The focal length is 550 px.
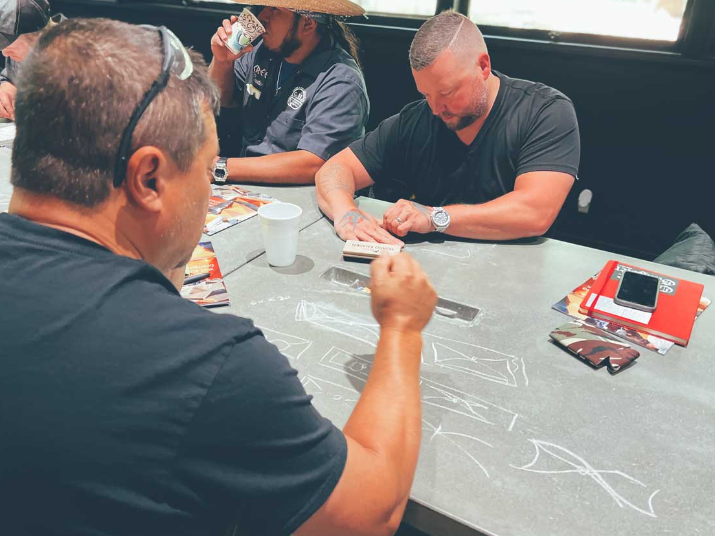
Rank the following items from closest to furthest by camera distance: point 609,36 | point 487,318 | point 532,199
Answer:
point 487,318 < point 532,199 < point 609,36

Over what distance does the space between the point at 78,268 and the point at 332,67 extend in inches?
71.5

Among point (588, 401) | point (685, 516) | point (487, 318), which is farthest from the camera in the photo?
point (487, 318)

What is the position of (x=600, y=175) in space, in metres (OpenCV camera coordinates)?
(1.25, -0.48, 2.86)

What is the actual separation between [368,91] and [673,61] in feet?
5.33

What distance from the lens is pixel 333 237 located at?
156 cm

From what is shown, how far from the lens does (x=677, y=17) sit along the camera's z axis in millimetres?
2600

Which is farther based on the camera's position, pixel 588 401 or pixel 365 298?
pixel 365 298

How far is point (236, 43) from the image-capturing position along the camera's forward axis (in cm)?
217

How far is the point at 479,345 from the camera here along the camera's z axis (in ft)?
3.57

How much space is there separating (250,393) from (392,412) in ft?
0.94

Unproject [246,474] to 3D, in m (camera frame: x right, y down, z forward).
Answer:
(-0.12, 0.21, 0.57)

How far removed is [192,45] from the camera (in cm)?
405

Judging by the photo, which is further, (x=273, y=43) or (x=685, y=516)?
(x=273, y=43)

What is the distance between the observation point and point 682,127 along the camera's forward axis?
2.62 meters

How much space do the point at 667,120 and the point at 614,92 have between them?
28cm

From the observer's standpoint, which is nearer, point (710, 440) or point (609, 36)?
point (710, 440)

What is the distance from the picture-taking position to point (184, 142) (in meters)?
0.68

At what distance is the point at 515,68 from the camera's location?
9.63ft

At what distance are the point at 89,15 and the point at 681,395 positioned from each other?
5.18 metres

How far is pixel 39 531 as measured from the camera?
1.70ft

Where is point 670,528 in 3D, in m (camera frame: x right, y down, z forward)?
(0.41, 0.34, 0.73)

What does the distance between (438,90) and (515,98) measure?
0.27 meters
